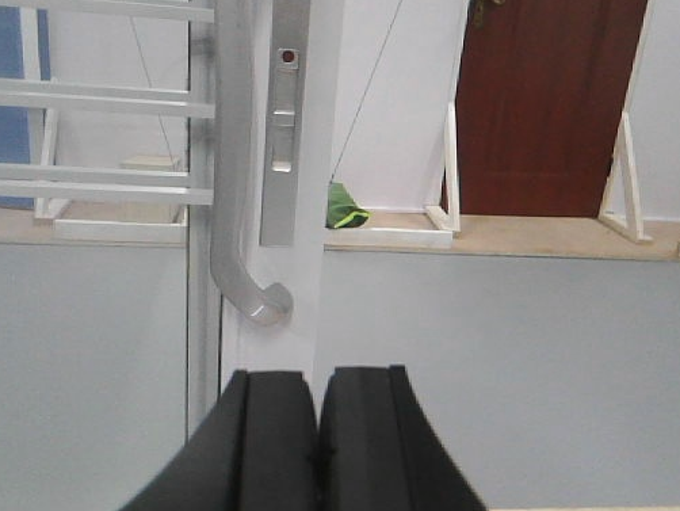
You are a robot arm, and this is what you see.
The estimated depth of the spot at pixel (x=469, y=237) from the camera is 315 cm.
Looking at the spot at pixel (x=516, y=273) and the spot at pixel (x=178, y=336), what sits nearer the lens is the spot at pixel (x=178, y=336).
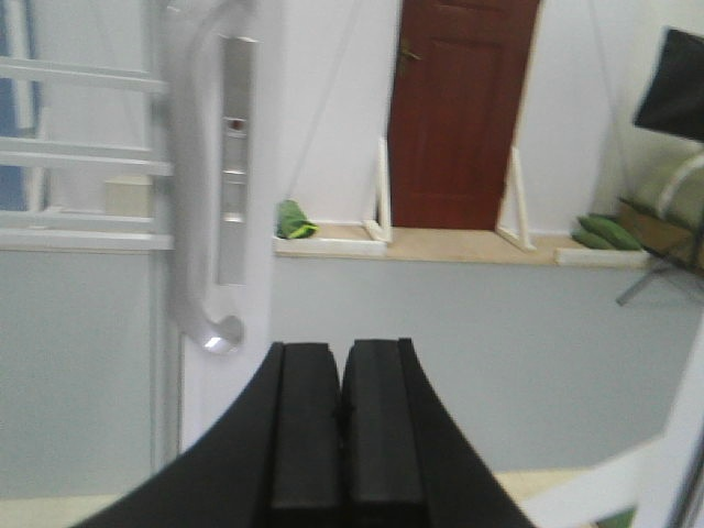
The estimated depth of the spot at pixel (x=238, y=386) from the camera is 55 cm.
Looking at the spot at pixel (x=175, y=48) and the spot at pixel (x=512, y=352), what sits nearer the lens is the spot at pixel (x=175, y=48).
